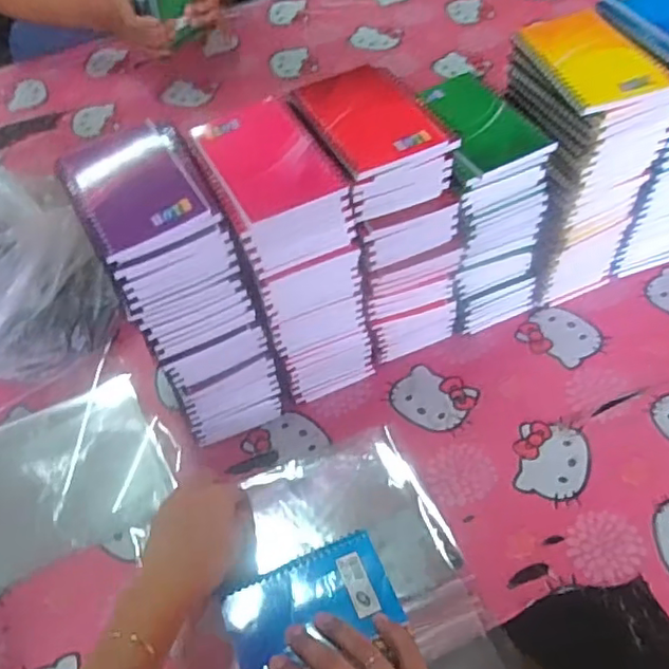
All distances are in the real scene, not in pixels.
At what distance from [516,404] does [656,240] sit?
26.4cm

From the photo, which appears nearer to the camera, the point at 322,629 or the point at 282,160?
the point at 322,629

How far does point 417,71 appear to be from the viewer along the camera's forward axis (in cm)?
105.2

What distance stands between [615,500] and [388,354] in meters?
0.265

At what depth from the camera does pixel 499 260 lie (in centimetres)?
67.6

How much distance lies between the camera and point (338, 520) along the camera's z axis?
61.2 centimetres

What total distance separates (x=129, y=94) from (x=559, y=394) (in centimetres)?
82.7

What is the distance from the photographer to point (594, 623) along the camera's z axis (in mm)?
540

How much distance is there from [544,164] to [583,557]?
36.0 cm

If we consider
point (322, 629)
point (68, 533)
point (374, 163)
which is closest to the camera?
point (322, 629)

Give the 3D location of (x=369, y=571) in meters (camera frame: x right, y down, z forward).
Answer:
(0.028, 0.192, 0.516)

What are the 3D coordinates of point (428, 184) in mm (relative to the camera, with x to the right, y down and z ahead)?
(79, -125, 554)

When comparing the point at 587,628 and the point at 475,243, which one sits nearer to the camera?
the point at 587,628

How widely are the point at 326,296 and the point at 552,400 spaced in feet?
0.889

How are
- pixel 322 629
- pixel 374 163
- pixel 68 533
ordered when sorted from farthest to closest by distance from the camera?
1. pixel 68 533
2. pixel 374 163
3. pixel 322 629

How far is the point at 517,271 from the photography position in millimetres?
706

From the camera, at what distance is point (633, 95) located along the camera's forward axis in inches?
21.99

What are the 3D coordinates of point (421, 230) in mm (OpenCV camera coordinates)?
(76, -91, 580)

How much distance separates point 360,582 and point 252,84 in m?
0.831

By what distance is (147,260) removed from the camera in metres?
0.480

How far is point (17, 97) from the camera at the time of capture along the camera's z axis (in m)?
1.075

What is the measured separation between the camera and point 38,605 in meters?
0.576

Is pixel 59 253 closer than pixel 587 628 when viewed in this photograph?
No
